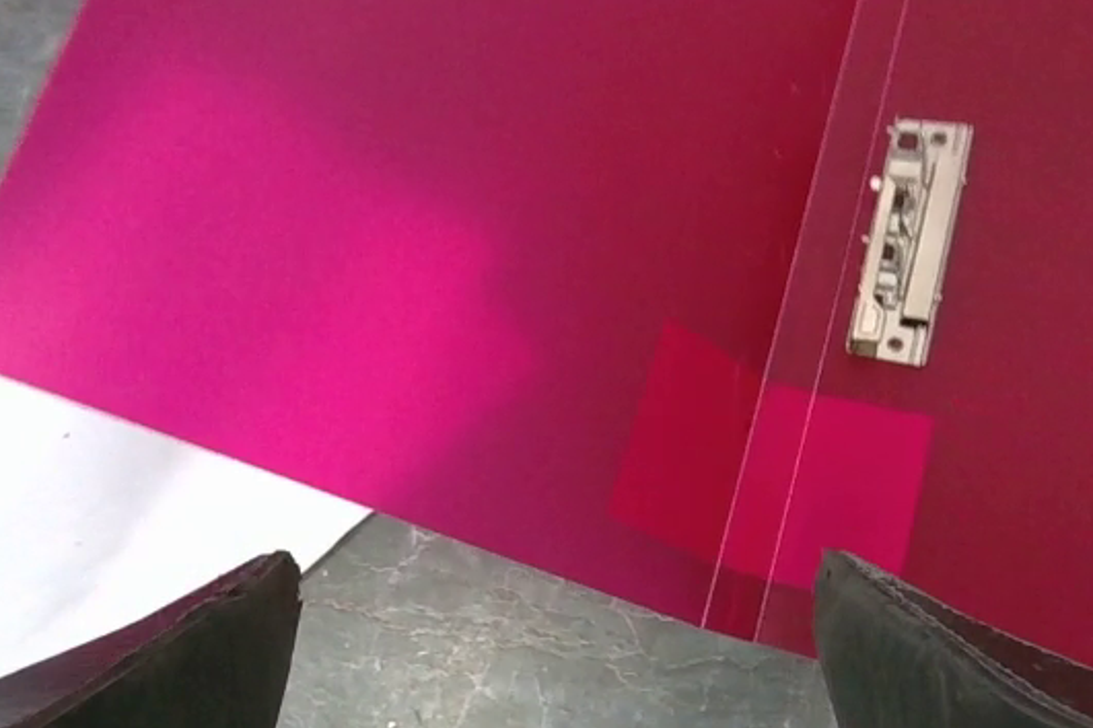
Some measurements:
Tell me if the metal clip would slide into a 0.015 metres opening without touching the sides. (yes/no) no
How far from the camera would you say the metal clip is (m)? 0.327
